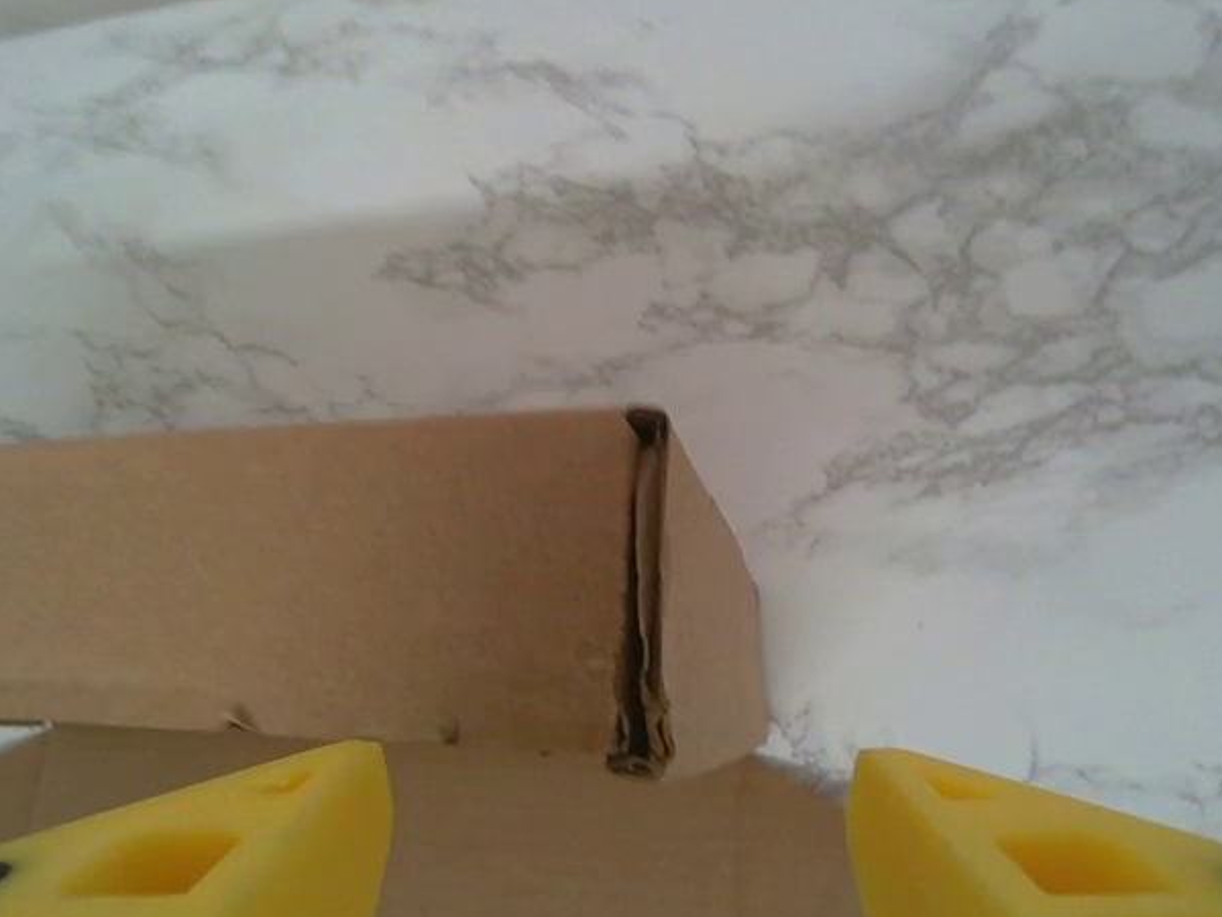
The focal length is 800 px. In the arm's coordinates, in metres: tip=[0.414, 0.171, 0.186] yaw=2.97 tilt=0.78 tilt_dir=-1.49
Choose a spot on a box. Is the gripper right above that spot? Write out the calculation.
Box: pixel (504, 598)
Going straight down, the gripper lands at: (637, 783)
Error right in the picture ~ -0.017 m
Error up in the picture ~ 0.023 m
Picture right, in the arm's axes = (cos(yaw), sin(yaw)) = (cos(2.97), sin(2.97)) = (-0.985, 0.171)
Picture up, in the arm's axes = (-sin(yaw), cos(yaw)) = (-0.171, -0.985)
Move = error right * picture right + error up * picture up = -0.017 * (-0.985, 0.171) + 0.023 * (-0.171, -0.985) = (0.013, -0.026) m
Goal = tip + move = (0.414, 0.171) + (0.013, -0.026) = (0.427, 0.145) m
Length of the move = sqrt(0.013**2 + (-0.026)**2) = 0.029 m
Lined up (within 0.02 m)? 0.029 >= 0.02, so no
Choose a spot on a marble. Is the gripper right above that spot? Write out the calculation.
Marble: pixel (921, 241)
Going straight down, the gripper lands at: (637, 783)
Error right in the picture ~ 0.068 m
Error up in the picture ~ 0.172 m
Picture right, in the arm's axes = (cos(yaw), sin(yaw)) = (cos(2.97), sin(2.97)) = (-0.985, 0.171)
Picture up, in the arm's axes = (-sin(yaw), cos(yaw)) = (-0.171, -0.985)
Move = error right * picture right + error up * picture up = 0.068 * (-0.985, 0.171) + 0.172 * (-0.171, -0.985) = (-0.096, -0.158) m
Goal = tip + move = (0.414, 0.171) + (-0.096, -0.158) = (0.318, 0.013) m
Length of the move = sqrt((-0.096)**2 + (-0.158)**2) = 0.185 m
Lined up (within 0.02 m)? 0.185 >= 0.02, so no
